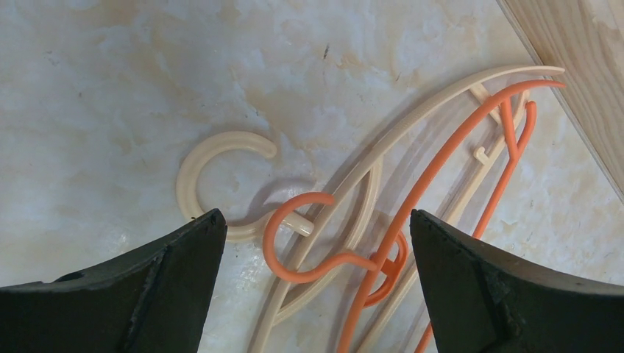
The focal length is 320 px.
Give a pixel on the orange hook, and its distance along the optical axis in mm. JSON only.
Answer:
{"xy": [296, 277], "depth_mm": 201}

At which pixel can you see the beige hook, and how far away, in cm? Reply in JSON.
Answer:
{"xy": [199, 157], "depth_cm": 17.6}

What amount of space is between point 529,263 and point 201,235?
0.345 feet

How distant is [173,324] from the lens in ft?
0.31

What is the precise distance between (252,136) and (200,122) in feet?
0.10

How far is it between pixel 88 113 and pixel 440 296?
6.83 inches

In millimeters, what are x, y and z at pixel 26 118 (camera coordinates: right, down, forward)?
(-131, -26, 141)

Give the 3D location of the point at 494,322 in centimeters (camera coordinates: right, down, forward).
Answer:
(4.4, 3.6, 7.9)

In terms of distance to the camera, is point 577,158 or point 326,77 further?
point 577,158

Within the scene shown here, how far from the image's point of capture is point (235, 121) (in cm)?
17.9

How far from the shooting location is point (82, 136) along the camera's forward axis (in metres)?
0.15

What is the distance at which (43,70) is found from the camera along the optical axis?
0.14 meters

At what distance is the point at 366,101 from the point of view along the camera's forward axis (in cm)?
21.1

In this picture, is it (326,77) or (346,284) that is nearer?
(326,77)

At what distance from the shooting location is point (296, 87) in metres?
0.19

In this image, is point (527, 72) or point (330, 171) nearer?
point (330, 171)

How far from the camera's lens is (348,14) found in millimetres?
192

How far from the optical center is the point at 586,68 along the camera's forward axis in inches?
9.62

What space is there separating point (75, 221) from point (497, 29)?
30.6 cm
